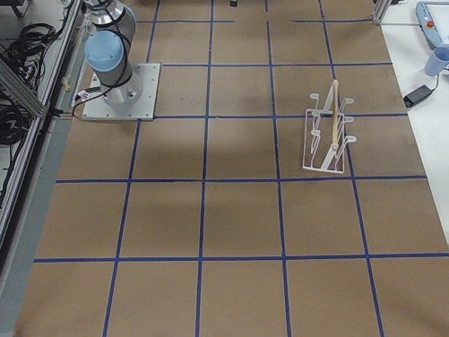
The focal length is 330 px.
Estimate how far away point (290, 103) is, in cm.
120.7
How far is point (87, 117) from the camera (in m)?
1.172
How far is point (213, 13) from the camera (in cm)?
144.2
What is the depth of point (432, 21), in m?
1.452
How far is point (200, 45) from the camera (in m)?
1.351
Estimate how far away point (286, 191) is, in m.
1.045
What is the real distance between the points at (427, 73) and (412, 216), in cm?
66.0
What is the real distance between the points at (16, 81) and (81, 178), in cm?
104.7
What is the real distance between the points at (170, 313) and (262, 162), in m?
0.507
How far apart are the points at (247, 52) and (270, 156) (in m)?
0.470
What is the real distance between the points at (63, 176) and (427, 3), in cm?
169.9
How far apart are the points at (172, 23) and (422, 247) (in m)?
1.224
